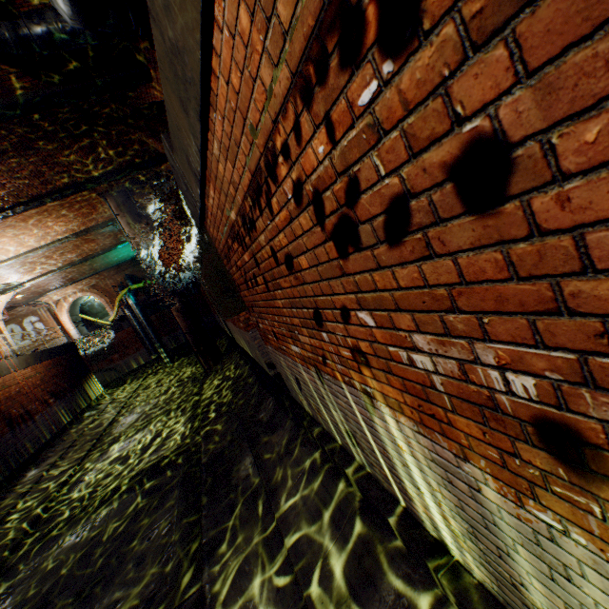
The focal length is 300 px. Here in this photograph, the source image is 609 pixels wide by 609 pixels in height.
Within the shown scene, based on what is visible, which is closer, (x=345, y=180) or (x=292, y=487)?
(x=345, y=180)

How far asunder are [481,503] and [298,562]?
109 inches

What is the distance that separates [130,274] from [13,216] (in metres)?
19.4

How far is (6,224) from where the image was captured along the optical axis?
41.4 feet

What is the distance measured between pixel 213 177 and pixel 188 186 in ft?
4.02

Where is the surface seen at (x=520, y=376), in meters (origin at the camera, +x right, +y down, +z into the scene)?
(0.64, 0.21, 0.90)

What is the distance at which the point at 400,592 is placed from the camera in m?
2.41

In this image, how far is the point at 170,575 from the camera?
4598mm

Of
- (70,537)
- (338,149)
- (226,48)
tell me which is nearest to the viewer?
(338,149)

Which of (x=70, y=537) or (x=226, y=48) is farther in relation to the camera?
(x=70, y=537)

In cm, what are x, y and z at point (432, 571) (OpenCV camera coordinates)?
(92, 193, 220)

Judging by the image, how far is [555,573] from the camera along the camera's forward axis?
4.06 feet

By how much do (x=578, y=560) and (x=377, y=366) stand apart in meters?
1.04

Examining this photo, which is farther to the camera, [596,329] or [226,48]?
[226,48]

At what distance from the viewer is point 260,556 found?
12.6 ft

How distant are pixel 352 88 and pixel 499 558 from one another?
2.29 metres

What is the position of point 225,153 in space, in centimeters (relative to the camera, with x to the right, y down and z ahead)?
(-58, -112, 227)

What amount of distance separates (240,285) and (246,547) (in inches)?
145

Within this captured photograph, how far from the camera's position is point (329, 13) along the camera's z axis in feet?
2.82

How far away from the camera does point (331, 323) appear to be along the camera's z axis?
81.7 inches

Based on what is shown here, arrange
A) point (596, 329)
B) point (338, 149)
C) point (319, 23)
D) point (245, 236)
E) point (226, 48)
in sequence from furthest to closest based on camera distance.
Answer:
point (245, 236) > point (226, 48) > point (338, 149) > point (319, 23) > point (596, 329)

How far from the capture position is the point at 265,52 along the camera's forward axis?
1.21 m

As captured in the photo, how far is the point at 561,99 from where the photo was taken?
529 mm
